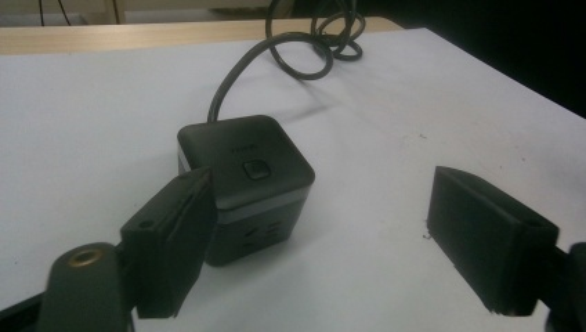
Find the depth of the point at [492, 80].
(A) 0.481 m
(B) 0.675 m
A
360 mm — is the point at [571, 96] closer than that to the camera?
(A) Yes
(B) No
B
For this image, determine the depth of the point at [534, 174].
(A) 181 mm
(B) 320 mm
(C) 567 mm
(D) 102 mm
B
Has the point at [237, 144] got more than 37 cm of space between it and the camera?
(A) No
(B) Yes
A
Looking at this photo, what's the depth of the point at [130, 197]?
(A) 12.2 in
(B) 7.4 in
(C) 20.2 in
B
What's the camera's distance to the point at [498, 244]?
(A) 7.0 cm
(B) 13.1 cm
A
